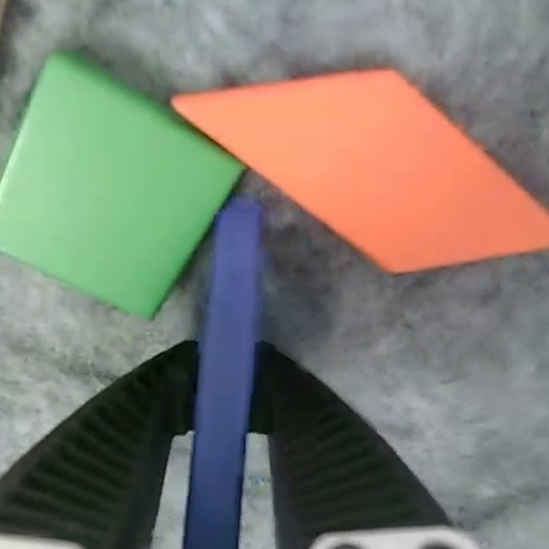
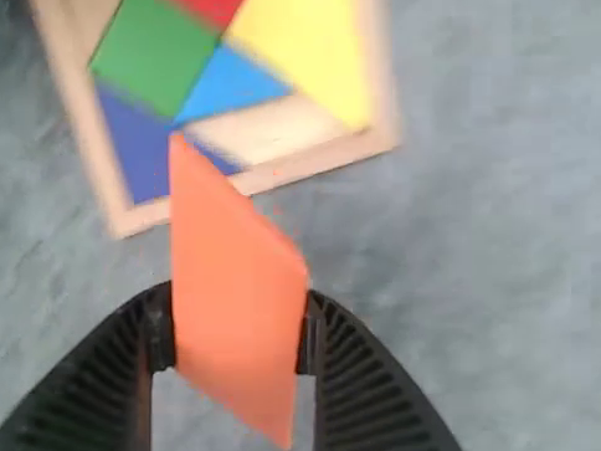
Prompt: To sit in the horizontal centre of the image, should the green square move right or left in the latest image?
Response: right

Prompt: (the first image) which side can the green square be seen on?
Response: left

